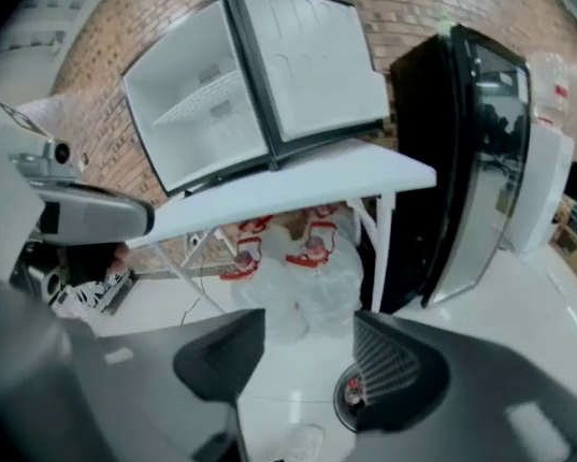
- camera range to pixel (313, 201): 0.214 metres
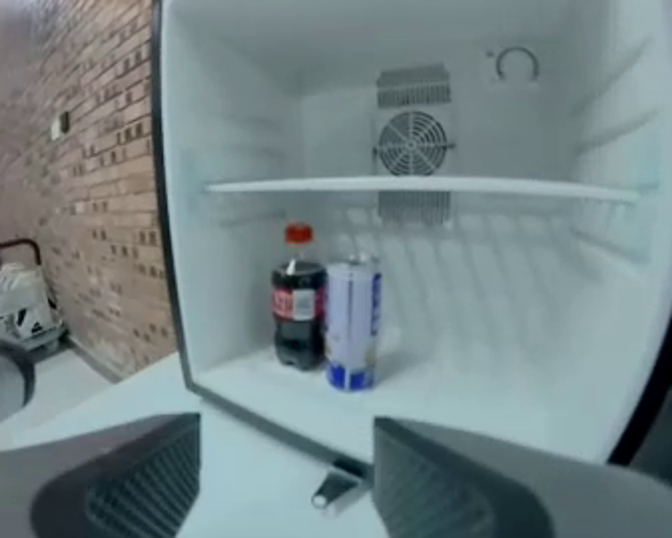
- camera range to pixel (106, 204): 0.974 metres
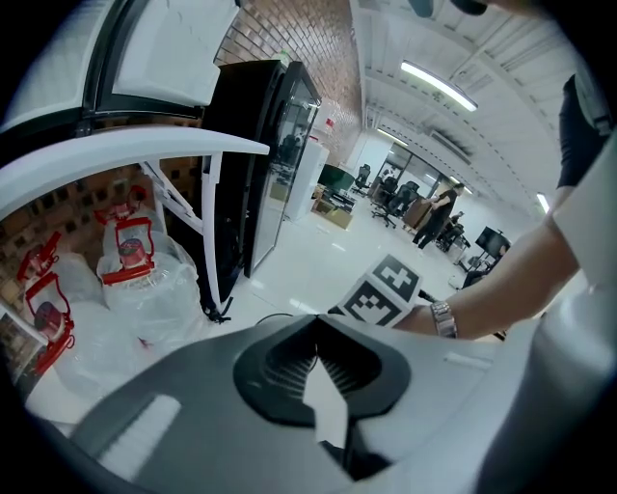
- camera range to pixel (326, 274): 1.157 metres
